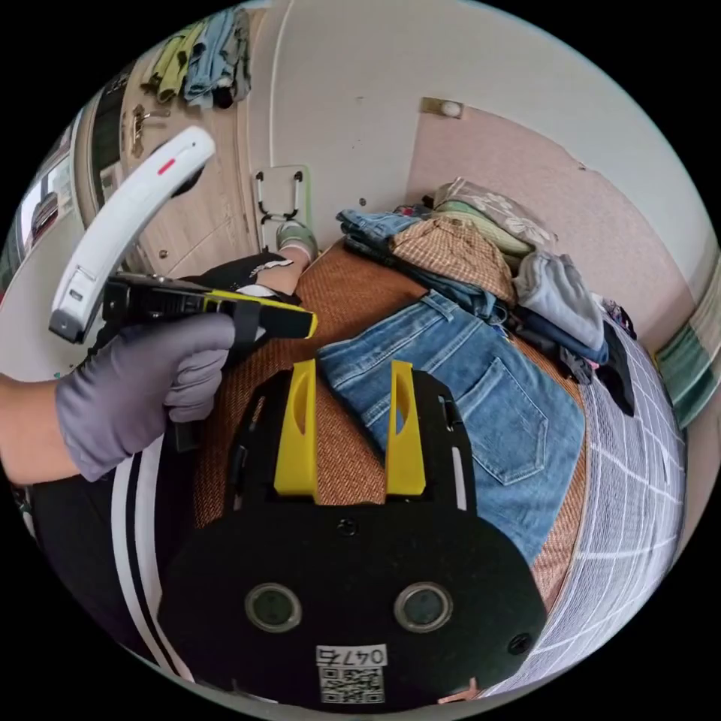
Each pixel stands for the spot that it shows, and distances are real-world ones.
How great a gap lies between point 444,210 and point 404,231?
30.3 cm

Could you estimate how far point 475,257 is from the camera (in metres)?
0.456

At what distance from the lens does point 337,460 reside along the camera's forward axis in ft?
0.853

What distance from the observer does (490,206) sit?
52.3 cm

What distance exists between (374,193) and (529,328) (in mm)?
1146

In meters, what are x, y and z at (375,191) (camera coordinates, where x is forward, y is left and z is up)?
(0.972, -0.071, 1.021)

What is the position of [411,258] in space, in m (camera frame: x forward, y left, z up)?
(0.403, -0.101, 0.230)

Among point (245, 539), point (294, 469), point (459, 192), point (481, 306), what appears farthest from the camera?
point (459, 192)

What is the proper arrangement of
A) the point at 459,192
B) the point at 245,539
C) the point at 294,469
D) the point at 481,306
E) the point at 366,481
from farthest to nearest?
1. the point at 459,192
2. the point at 481,306
3. the point at 366,481
4. the point at 294,469
5. the point at 245,539

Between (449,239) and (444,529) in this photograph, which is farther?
(449,239)

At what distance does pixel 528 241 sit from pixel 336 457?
813 mm

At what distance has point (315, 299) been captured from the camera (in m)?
0.404

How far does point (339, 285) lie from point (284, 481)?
432 mm

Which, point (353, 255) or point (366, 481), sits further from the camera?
point (353, 255)

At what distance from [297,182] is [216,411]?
4.801 feet

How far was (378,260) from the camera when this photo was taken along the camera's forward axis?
0.476 metres

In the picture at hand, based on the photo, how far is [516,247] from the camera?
511 millimetres

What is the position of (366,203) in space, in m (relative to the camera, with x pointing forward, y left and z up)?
(1.060, -0.019, 1.001)

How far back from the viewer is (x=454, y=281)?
0.404 metres

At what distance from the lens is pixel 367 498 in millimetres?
236

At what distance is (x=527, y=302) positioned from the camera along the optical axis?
348 millimetres

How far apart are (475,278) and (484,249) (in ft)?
0.701

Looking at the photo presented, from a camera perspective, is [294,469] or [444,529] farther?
[294,469]
